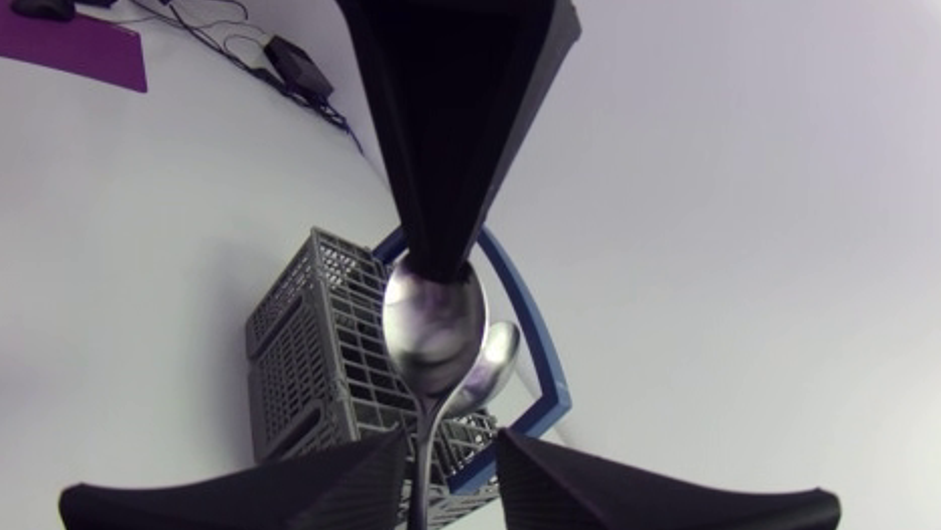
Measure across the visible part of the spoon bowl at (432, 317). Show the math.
True span ≈ 3.0 cm
Opposite edges: (420, 398), (440, 283)
Apparent span = √((440 - 420)² + (398 - 283)²) = 117 px
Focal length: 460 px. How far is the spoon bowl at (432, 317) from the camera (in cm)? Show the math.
Depth = focal length · true span / apparent span = 460 · 3.0 / 117 = 11.8 cm
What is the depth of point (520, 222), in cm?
82.7
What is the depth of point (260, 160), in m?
0.617
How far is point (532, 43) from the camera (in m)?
0.074
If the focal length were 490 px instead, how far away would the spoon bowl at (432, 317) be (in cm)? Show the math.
Depth = focal length · true span / apparent span = 490 · 3.0 / 117 = 12.6 cm
